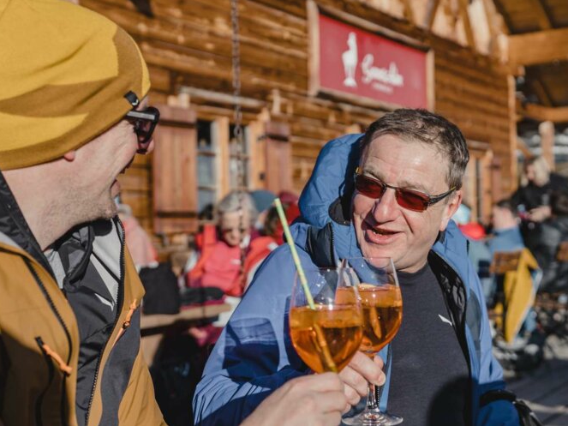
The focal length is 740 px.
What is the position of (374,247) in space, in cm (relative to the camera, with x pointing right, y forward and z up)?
(26, 211, -10)

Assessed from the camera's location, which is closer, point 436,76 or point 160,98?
point 160,98

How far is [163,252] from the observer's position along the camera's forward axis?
7534 millimetres

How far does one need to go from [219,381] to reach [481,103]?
12.9 meters

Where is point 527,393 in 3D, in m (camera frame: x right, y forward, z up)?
(1.93, 5.80, -1.43)

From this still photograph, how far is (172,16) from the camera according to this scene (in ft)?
25.4

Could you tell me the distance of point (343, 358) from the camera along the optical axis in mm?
1477

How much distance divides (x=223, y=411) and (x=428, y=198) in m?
0.93

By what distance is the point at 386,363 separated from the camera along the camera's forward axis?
1954mm

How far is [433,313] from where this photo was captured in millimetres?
2198

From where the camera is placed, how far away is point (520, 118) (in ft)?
55.4

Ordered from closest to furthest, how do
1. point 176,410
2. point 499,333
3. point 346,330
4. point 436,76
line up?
point 346,330 → point 176,410 → point 499,333 → point 436,76

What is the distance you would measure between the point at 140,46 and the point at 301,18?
2.86 m

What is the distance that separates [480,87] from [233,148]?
22.4 feet

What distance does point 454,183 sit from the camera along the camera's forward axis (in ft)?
7.42

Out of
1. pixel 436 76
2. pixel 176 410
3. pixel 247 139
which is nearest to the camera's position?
pixel 176 410

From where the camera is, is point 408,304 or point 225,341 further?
point 408,304

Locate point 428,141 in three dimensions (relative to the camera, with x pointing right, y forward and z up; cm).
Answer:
(42, 213, 21)

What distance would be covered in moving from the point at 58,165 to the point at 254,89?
7.50 metres

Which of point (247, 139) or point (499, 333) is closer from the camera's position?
point (499, 333)

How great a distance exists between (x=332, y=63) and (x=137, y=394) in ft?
28.5

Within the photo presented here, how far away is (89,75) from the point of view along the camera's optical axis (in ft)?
4.54

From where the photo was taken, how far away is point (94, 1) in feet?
22.7
